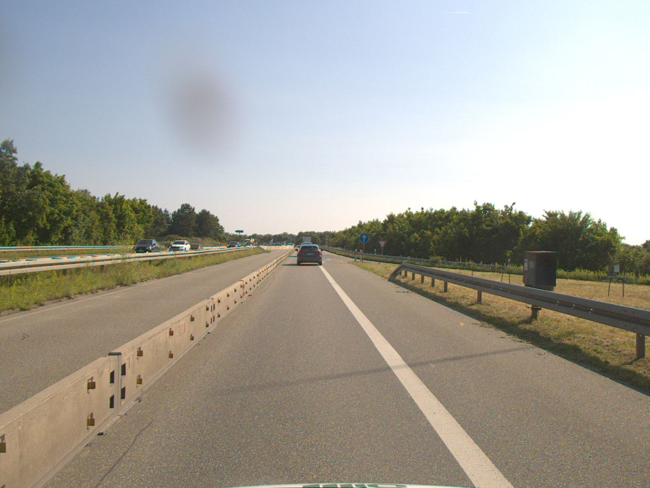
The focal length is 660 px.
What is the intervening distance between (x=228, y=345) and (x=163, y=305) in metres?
6.79

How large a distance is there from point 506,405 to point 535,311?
685cm

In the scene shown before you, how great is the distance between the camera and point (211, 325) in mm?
10687

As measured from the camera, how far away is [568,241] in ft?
177

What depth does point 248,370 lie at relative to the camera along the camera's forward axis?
7.83 meters

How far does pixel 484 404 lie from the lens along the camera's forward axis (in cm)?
639

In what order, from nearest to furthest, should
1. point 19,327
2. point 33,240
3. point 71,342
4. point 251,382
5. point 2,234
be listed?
1. point 251,382
2. point 71,342
3. point 19,327
4. point 2,234
5. point 33,240

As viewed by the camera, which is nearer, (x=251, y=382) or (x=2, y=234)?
(x=251, y=382)

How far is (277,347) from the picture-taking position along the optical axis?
9.44 m

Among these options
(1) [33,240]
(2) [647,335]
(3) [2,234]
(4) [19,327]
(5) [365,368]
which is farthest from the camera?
(1) [33,240]

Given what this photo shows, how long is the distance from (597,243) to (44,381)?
52554mm

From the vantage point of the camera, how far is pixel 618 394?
689 cm

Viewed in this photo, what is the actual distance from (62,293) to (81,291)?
5.37 feet

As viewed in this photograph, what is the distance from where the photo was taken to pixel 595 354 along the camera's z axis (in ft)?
29.9

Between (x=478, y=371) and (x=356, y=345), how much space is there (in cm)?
246

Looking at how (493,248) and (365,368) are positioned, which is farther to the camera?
(493,248)

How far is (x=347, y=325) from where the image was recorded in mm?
12286

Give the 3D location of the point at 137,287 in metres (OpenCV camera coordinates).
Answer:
(-6.42, 1.41, 22.46)

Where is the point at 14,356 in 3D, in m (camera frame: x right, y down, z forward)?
(-4.21, 1.44, 8.86)

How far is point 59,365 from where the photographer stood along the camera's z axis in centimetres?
809

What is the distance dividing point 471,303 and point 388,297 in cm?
303

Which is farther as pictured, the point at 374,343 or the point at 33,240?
the point at 33,240

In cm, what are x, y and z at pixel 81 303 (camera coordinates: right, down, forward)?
(-611, 143, 1639)
